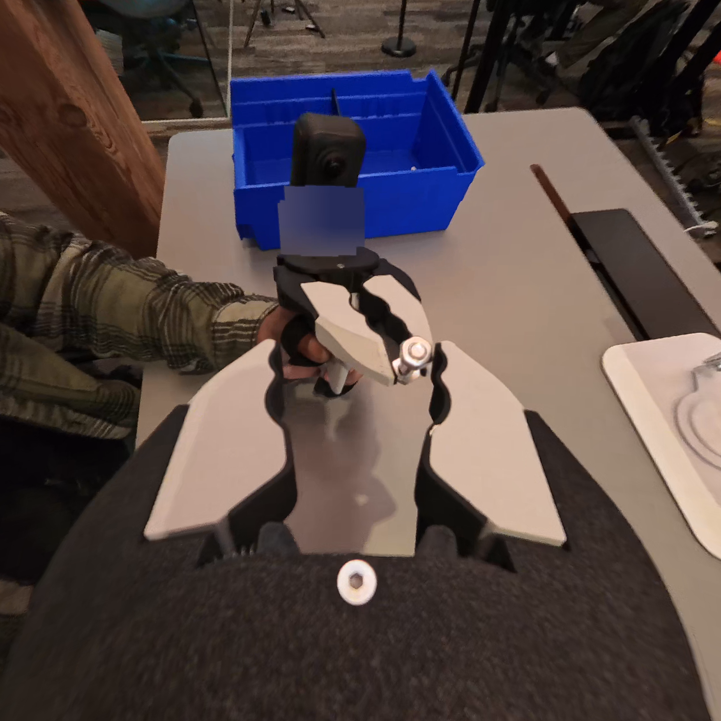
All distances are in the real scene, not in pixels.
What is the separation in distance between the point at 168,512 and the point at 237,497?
0.042 feet

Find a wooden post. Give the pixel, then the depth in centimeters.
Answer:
(58, 112), 49.4 centimeters

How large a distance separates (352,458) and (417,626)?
278mm

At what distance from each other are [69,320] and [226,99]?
222.9 centimetres

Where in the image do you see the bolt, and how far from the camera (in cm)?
[415, 351], 14.0 cm

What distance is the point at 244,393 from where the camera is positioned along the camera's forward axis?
94mm

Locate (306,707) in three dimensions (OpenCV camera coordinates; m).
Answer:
(-0.007, 0.042, 0.037)

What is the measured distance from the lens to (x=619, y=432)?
33.5cm

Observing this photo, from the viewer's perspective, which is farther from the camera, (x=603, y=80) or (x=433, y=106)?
(x=603, y=80)

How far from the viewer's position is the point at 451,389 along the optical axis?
0.10 meters

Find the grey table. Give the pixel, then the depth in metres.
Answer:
[512,294], 0.411 metres

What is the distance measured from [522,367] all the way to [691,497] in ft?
0.64

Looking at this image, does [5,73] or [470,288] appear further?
[5,73]

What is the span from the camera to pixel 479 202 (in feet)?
1.59

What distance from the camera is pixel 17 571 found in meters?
0.25

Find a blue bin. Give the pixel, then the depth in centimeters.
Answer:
(410, 205), 39.7 centimeters

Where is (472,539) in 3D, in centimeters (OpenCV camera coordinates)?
(2.3, 3.7, 6.4)

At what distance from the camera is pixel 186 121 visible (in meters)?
1.77

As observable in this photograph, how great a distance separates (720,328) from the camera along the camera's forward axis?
1.312 ft

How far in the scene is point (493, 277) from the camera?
0.42 meters

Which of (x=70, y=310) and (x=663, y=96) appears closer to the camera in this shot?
(x=70, y=310)

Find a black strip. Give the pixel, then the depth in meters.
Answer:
[641,274], 0.433 meters
